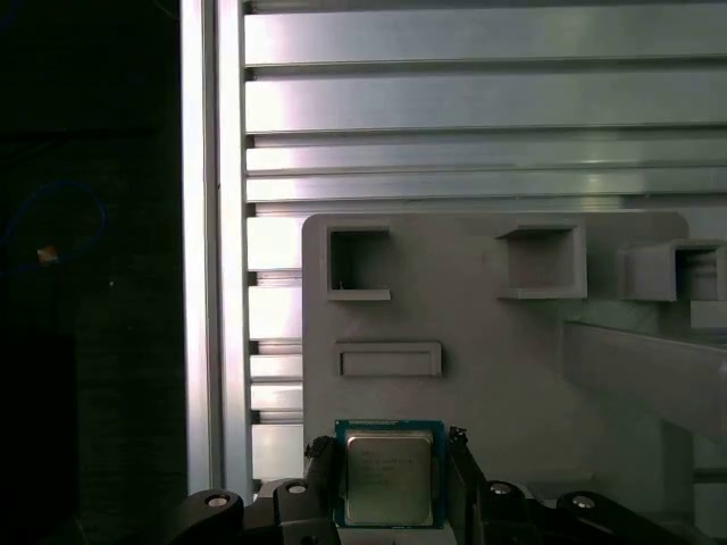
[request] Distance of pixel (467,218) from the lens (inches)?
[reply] 9.9 inches or so.
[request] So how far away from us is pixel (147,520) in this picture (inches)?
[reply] 43.8 inches or so.
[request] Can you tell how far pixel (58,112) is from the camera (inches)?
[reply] The depth is 44.4 inches.
